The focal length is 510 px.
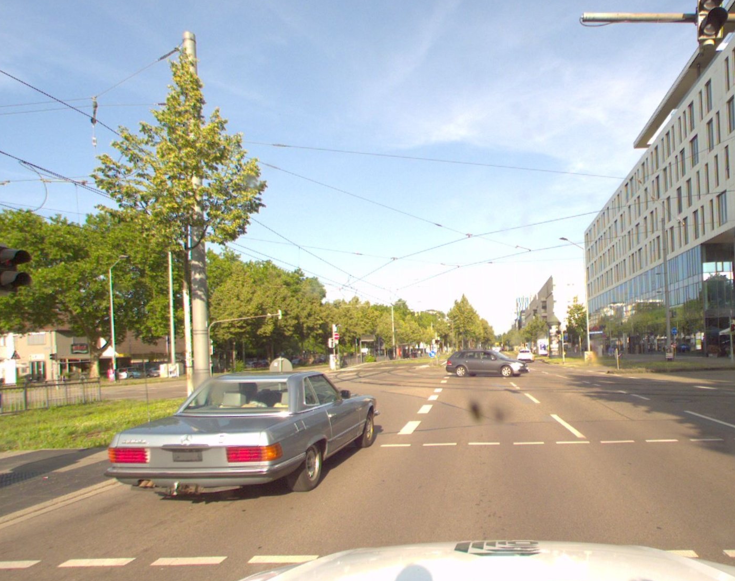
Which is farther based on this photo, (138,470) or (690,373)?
(690,373)

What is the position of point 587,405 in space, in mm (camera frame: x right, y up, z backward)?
(5462, -2787, -11699)

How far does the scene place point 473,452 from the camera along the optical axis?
7115mm

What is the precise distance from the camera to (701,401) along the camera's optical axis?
36.3 ft

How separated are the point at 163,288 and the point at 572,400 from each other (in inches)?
1927

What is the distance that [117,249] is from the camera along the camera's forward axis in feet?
180

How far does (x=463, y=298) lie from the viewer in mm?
74260

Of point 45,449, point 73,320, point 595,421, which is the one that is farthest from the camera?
point 73,320

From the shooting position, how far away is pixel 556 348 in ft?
183

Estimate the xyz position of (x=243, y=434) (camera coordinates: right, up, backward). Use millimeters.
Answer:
(-1061, -1296, -4896)

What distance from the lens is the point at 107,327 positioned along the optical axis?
56480 mm

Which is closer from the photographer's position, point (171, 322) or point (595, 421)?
point (595, 421)

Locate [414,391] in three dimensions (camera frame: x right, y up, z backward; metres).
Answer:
(1.78, -3.63, -18.43)

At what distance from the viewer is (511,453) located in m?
6.81

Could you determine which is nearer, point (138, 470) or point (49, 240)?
point (138, 470)

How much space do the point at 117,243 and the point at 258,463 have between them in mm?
53286

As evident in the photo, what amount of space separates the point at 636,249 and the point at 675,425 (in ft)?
214

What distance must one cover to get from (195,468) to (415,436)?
451cm

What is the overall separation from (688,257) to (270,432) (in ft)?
174

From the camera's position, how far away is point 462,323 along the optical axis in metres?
65.5

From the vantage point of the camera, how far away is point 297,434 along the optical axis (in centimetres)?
549

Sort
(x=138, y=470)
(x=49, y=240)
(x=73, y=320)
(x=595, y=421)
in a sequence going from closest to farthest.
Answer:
1. (x=138, y=470)
2. (x=595, y=421)
3. (x=49, y=240)
4. (x=73, y=320)

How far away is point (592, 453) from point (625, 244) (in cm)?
7367
